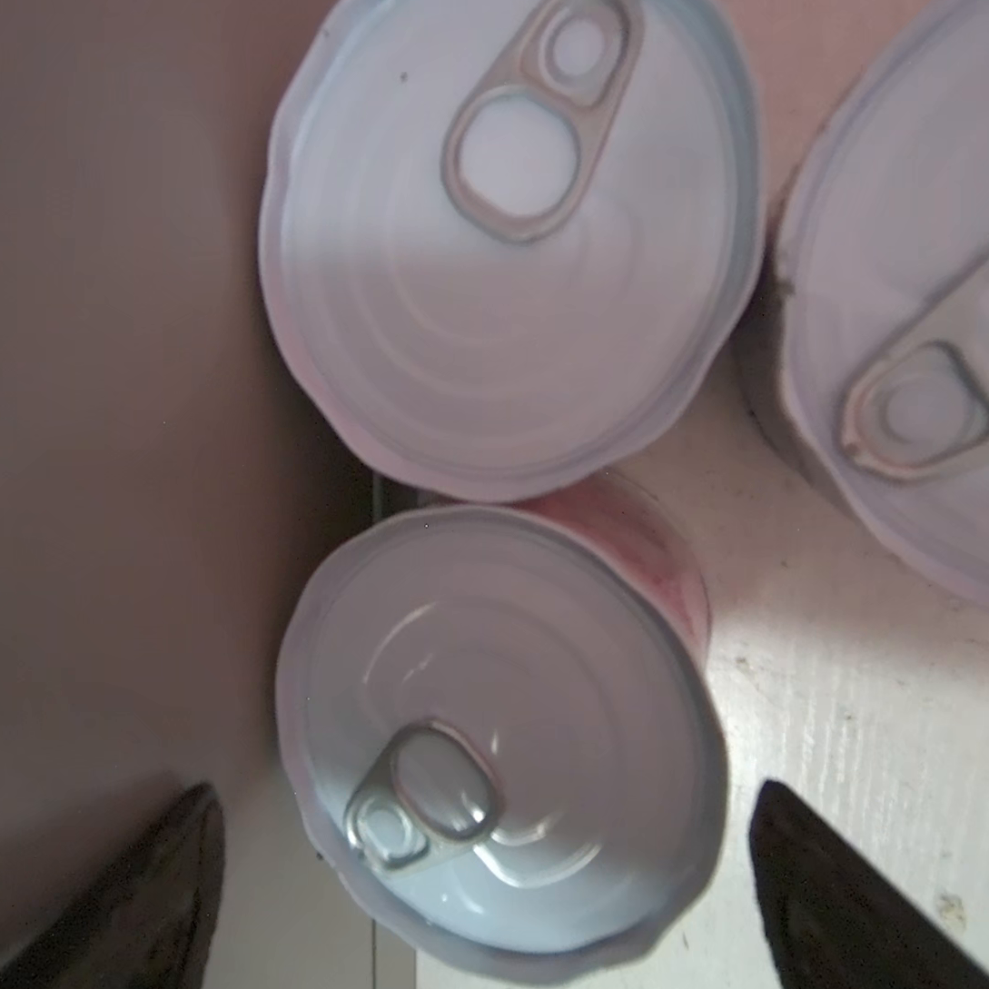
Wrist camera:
tip-to-pink-sided can near [499, 746] offset: Right by 0.2 in / up by 0.3 in / forward by 0.3 in.
